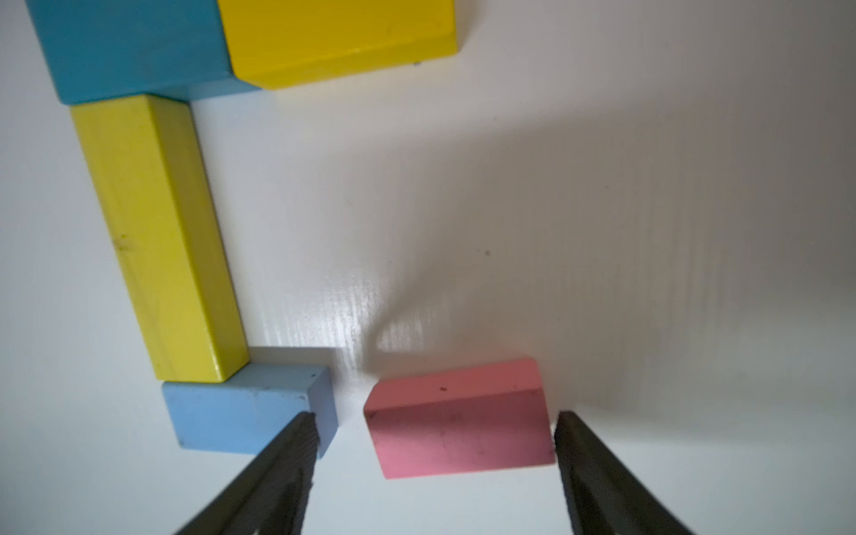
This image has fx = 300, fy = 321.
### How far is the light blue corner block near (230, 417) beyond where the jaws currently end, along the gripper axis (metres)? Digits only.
0.013

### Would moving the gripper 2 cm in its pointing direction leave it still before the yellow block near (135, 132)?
Yes

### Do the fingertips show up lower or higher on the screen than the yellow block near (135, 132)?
Lower

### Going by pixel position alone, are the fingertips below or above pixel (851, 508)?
Above

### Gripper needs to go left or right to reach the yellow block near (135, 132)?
left

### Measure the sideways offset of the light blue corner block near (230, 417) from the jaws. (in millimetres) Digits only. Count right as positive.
-75

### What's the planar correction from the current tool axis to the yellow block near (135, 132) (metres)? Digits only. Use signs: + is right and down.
-0.091, -0.081

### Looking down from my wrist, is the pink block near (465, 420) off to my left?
No

